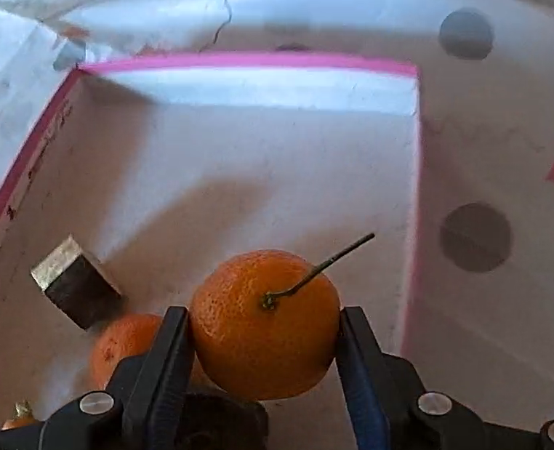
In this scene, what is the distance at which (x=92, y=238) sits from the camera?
0.196 m

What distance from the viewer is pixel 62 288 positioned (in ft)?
0.499

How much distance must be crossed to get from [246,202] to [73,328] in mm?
94

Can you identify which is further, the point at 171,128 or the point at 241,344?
the point at 171,128

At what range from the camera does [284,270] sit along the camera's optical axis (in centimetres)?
11.1

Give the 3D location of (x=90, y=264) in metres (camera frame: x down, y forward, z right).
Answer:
(0.015, 0.156, -0.069)

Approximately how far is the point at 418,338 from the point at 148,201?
0.429 ft

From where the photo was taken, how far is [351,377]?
0.307 ft

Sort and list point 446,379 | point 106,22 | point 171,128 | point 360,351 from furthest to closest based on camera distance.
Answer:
point 106,22 > point 171,128 > point 446,379 > point 360,351

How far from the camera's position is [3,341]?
178 millimetres

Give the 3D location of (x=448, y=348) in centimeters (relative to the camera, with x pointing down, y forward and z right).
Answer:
(4.6, 15.1, 6.3)

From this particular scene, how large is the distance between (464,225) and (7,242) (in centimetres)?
20.9

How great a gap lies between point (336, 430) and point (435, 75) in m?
0.170

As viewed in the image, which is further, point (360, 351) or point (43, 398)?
point (43, 398)

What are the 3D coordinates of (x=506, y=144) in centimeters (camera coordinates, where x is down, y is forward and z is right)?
(-3.6, 18.5, 10.6)

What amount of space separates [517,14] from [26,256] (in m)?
0.284

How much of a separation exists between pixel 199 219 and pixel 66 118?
0.335 ft

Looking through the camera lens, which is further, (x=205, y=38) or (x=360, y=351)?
(x=205, y=38)

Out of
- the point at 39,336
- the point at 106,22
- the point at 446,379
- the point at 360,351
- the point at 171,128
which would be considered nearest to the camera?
the point at 360,351

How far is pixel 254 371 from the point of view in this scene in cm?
10.2

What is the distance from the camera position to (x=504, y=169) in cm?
17.9

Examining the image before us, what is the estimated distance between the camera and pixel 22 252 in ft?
0.654

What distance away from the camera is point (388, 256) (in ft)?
0.553
